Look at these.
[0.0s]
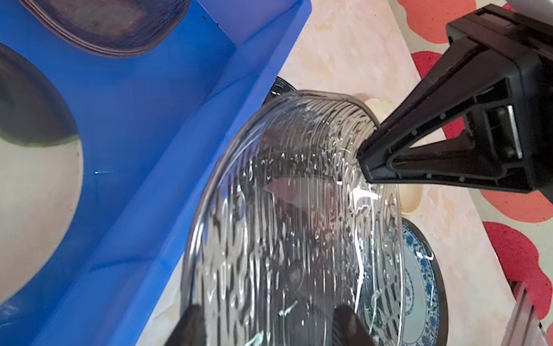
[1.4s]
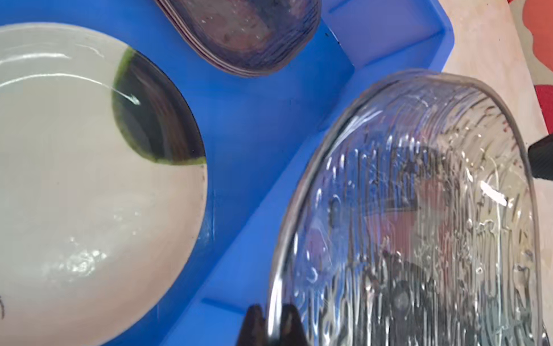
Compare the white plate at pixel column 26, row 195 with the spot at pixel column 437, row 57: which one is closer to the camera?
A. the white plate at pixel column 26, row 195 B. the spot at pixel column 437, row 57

A

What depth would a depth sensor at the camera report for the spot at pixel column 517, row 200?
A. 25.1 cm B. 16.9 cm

B

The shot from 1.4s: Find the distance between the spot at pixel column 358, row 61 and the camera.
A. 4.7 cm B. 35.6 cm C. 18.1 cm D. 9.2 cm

B

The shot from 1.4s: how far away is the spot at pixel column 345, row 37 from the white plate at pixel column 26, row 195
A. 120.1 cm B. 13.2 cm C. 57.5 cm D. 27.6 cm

D

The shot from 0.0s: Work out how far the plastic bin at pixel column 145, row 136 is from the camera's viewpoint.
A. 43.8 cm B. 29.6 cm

B

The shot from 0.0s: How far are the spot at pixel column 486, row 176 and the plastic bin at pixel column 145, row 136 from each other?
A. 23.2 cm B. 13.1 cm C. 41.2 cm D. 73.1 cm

A

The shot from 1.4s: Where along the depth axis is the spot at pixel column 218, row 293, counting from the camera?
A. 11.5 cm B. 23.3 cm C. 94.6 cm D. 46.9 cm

B

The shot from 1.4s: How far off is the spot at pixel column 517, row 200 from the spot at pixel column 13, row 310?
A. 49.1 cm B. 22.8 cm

B

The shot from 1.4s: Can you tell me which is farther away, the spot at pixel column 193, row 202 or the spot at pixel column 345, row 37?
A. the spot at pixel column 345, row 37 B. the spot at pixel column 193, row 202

A

